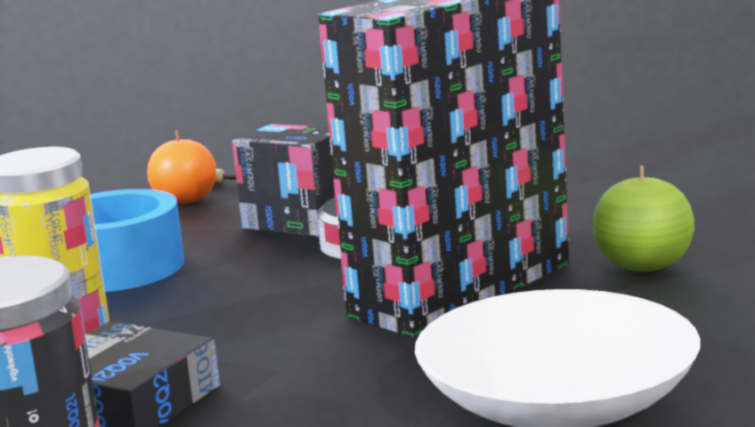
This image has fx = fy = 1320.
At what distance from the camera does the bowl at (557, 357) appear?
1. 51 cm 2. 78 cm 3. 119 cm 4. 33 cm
2
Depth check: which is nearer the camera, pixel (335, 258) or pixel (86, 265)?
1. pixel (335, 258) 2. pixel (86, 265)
2
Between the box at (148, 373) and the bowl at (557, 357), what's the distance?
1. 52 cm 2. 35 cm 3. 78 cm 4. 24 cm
4
